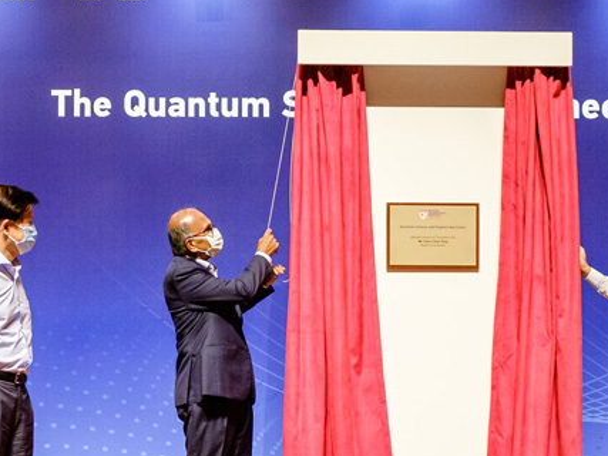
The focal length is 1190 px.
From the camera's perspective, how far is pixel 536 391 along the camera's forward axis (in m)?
5.01

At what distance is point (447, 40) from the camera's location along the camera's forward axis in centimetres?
515

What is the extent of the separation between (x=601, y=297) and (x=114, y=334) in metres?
2.69

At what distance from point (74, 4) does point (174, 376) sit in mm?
2108

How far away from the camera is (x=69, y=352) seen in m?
6.62

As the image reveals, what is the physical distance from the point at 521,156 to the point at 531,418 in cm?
115

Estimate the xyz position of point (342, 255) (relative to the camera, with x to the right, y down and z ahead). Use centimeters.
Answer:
(17, 12, 523)

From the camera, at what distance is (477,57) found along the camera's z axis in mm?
5168

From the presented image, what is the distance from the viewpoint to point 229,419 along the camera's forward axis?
5488 mm

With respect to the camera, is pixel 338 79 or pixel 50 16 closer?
pixel 338 79

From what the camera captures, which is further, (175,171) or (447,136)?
(175,171)

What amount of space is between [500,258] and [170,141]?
88.8 inches

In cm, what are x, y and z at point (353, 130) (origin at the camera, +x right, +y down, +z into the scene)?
(22, -43, 529)

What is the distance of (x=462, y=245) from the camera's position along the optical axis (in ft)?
17.4

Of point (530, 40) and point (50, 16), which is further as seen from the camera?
point (50, 16)

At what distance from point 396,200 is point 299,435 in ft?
3.69

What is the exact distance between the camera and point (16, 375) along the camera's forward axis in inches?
200

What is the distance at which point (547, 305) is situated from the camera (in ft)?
16.7

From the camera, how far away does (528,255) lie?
5.15m

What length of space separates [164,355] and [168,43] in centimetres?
171

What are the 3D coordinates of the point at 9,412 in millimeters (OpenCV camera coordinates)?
(-1198, 757, 5002)
